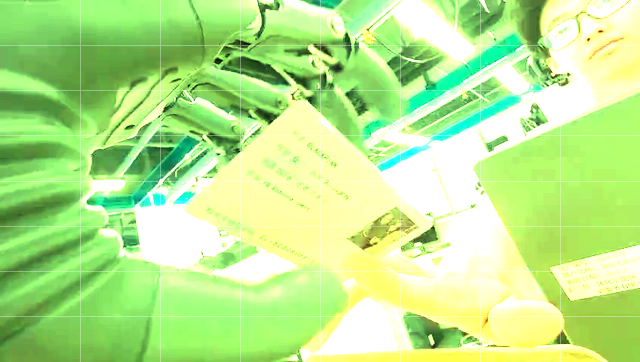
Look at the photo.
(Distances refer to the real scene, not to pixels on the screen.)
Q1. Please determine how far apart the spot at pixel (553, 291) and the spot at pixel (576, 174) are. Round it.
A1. Somewhere around 9cm.

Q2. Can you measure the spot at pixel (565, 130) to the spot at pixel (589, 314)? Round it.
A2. 13cm

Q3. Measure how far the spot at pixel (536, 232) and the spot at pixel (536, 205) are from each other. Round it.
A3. Looks like 2cm.

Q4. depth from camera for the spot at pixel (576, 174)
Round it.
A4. It's about 20cm away.

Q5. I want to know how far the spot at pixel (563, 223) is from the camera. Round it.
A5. I'd estimate 21cm.

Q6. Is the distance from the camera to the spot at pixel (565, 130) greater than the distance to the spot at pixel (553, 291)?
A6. Nope

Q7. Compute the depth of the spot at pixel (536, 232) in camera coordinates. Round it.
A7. 22cm from the camera.

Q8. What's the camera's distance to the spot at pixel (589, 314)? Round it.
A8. Estimated at 22cm.

